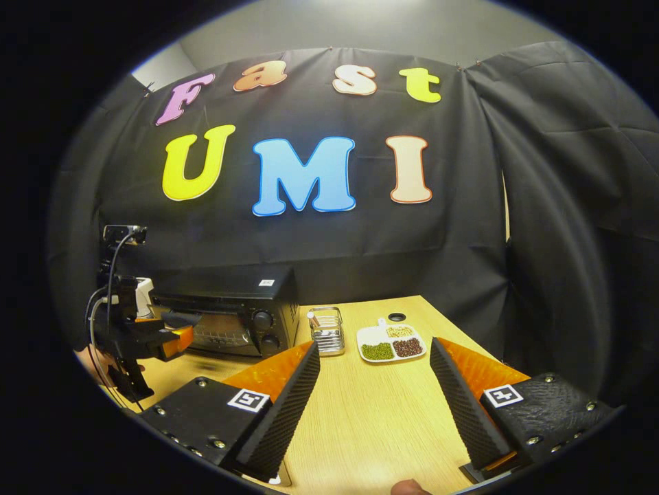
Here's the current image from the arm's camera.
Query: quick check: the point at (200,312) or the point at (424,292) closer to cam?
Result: point at (200,312)
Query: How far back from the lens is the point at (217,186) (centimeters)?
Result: 64.8
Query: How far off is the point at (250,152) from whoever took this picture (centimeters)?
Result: 63.9
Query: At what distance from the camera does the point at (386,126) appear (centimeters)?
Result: 63.5
